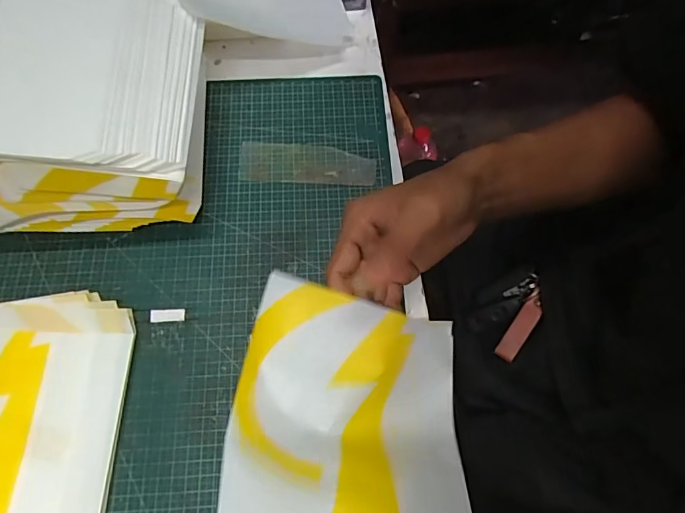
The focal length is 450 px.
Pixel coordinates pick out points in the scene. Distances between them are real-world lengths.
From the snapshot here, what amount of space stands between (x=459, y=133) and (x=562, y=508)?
993mm

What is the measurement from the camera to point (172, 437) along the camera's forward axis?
0.34 m

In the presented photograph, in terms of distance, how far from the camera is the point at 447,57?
3.106 ft

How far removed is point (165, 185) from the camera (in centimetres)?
33.2

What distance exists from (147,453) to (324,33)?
1.346ft

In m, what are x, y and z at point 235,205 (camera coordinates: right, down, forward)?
(-0.095, -0.046, 0.405)

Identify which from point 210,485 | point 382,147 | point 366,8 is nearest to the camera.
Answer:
point 210,485

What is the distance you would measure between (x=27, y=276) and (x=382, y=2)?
0.45m

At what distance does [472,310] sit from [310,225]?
0.22m

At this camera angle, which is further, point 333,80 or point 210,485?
point 333,80

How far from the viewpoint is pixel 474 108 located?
1.27 m

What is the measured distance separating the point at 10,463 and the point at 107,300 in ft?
0.43

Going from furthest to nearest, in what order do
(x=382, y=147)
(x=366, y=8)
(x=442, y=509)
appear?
(x=366, y=8)
(x=382, y=147)
(x=442, y=509)

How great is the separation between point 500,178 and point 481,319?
0.22 metres

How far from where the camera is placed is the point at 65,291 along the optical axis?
369mm

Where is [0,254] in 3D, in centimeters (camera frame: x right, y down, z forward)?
(-29.2, -0.2, 38.9)

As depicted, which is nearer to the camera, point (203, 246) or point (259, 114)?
point (203, 246)

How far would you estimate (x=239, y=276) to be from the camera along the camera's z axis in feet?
1.24

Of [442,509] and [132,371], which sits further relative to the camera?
[132,371]

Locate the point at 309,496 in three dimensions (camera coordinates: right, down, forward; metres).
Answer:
(-0.018, 0.128, 0.241)

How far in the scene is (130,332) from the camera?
0.35m

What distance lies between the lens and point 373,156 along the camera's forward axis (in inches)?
16.65

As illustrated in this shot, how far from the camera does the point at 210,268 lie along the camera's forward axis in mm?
383
